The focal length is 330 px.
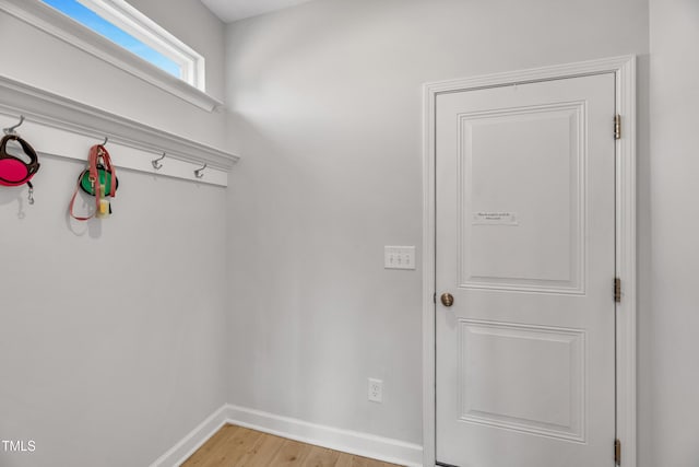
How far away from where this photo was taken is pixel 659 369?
4.50ft

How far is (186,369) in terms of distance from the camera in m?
1.86

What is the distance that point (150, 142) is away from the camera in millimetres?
1602

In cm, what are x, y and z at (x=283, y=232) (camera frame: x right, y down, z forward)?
(-40, -1, 204)

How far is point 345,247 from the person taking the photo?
191 centimetres

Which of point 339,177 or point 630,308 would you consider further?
point 339,177

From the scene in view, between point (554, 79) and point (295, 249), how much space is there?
5.21 ft

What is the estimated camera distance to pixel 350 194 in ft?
6.21

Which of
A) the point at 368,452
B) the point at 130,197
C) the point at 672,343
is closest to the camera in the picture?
the point at 672,343

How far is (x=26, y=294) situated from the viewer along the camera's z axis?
1.17 metres

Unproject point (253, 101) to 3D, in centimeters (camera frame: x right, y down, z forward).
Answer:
(-61, -84, 212)

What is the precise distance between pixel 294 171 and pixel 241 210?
442mm

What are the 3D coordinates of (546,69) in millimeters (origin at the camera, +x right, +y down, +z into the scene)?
(920, -765, 1557)

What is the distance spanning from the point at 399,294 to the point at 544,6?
5.14 ft

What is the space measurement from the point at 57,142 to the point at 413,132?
1535 mm

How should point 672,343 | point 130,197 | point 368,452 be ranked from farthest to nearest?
point 368,452 > point 130,197 > point 672,343

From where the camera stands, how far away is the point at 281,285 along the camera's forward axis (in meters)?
2.05

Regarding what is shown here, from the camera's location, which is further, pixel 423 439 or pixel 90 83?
pixel 423 439

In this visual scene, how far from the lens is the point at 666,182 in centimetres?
131

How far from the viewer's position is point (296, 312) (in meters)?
2.02

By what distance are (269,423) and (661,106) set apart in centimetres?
254

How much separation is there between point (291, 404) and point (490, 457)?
1131 mm

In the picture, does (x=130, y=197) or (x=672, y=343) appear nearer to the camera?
(x=672, y=343)
